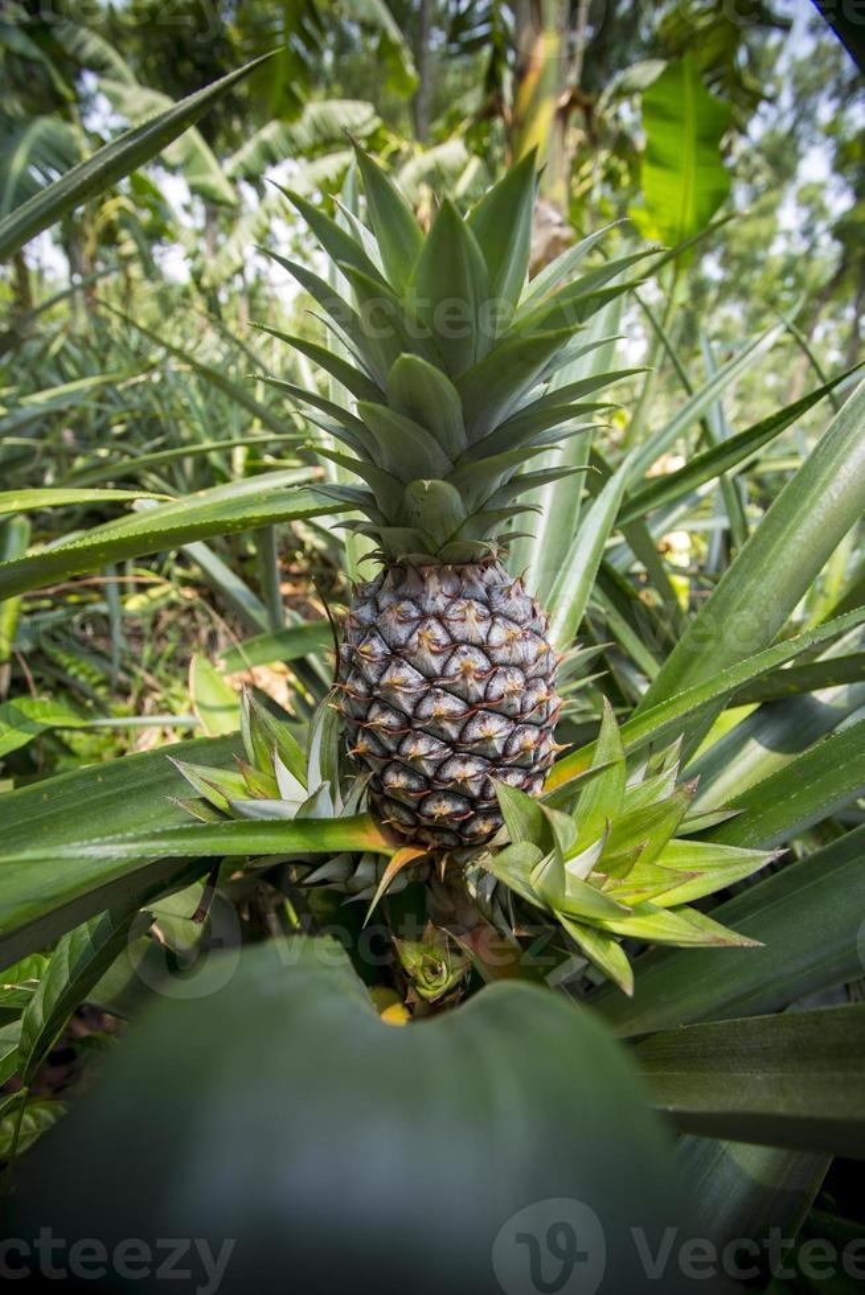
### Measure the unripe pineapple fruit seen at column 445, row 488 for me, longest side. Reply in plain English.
30.5 cm, roughly.

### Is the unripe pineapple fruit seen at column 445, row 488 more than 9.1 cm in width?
Yes.

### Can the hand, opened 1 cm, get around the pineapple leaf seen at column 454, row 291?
No.

